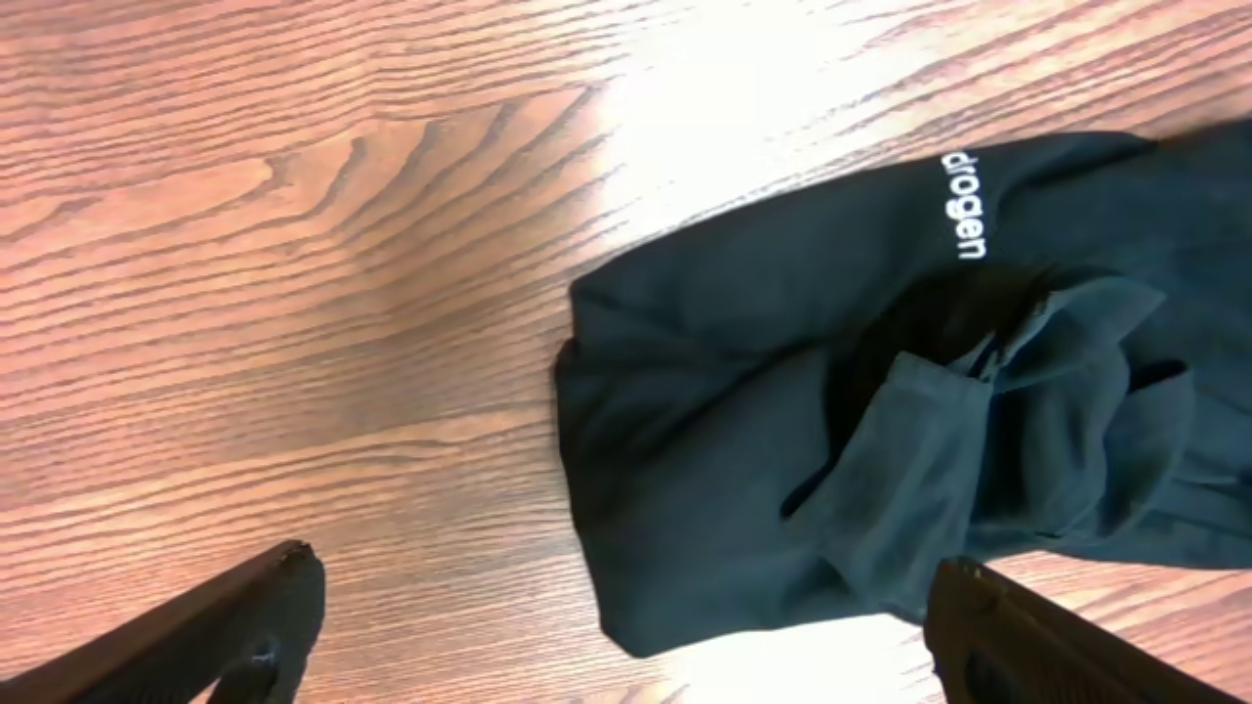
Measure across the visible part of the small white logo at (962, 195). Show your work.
Actual size ~ 4.3 cm
Endpoints: (959, 152), (968, 259)
Size in the image = sqrt((968 - 959)**2 + (259 - 152)**2) = 107 px
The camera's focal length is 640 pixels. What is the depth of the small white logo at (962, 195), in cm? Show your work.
Depth = focal length * actual size / size in the image = 640 * 4.3 / 107 = 25.7 cm
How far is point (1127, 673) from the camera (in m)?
0.061
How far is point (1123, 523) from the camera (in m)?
0.224
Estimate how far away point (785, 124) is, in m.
0.256
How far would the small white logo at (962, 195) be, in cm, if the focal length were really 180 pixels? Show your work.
Depth = focal length * actual size / size in the image = 180 * 4.3 / 107 = 7.2 cm
